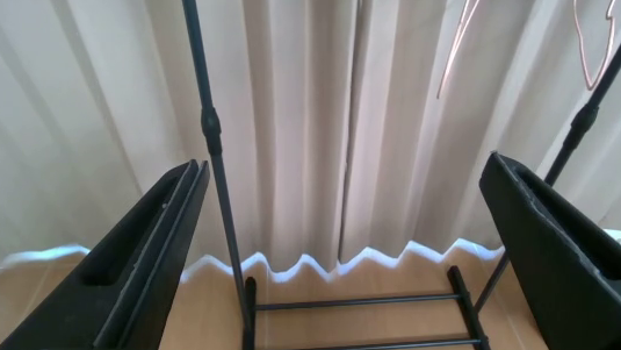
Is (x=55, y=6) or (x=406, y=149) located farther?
(x=406, y=149)

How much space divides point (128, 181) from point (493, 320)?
1.312 meters

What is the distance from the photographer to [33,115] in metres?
1.025

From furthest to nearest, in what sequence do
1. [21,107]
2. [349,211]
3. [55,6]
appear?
1. [349,211]
2. [21,107]
3. [55,6]

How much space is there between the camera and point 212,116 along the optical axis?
0.684 metres

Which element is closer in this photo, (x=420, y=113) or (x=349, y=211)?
(x=420, y=113)

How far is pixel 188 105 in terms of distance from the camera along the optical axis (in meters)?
1.024

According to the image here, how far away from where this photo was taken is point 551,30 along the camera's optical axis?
971 mm

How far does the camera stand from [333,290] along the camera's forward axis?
4.594 feet

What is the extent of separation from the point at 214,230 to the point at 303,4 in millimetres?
832

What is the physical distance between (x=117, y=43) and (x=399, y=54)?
2.220 ft

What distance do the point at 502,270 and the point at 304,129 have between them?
0.703 m

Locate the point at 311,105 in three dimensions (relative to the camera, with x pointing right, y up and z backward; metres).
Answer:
(0.003, 0.191, -1.050)

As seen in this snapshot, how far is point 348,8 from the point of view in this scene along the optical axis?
0.840 m

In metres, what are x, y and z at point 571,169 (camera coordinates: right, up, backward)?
(0.884, 0.020, -1.268)

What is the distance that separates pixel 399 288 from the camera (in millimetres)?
1398

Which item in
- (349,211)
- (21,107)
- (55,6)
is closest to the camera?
(55,6)

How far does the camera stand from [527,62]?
1007 mm

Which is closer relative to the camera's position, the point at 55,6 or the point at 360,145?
the point at 55,6

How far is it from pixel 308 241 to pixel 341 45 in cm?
77.1

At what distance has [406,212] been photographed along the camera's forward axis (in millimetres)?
1328

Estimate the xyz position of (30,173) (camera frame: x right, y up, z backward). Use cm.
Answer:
(-85.7, 0.3, -117.0)

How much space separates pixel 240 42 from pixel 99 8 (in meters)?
0.306
